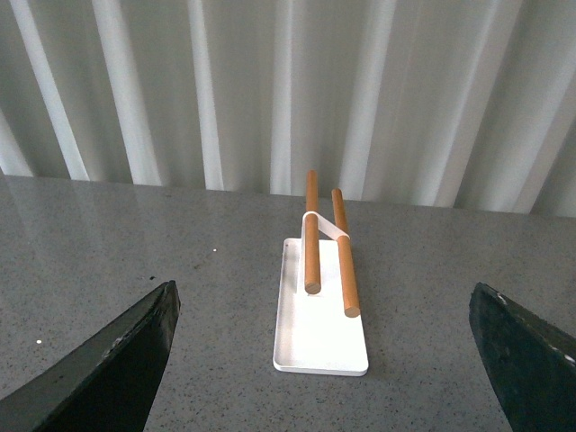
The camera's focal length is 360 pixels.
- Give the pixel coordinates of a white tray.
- (319, 338)
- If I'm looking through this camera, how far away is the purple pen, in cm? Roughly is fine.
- I don't see the purple pen anywhere in the frame.
